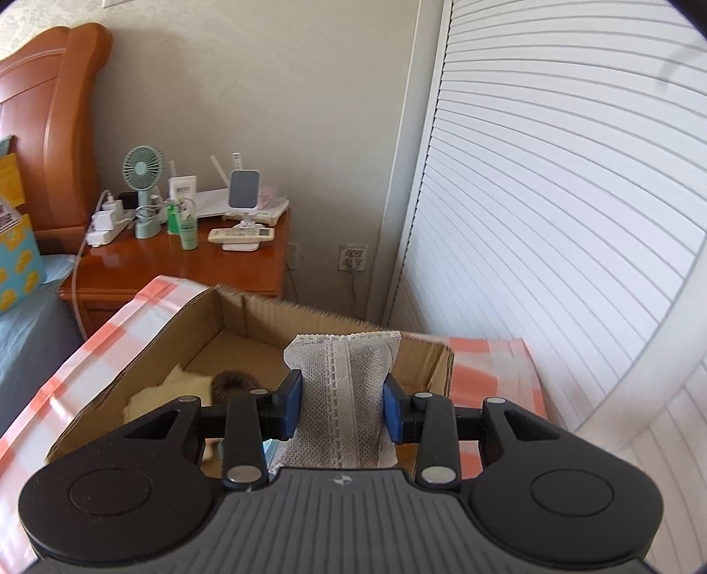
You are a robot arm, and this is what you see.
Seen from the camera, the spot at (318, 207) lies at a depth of 0.88 m.
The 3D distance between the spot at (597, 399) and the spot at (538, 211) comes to 0.25 m.
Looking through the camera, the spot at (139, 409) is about 0.23 m away.
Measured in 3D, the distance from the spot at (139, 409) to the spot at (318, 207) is 0.75 m.
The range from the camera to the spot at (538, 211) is 0.37 m.
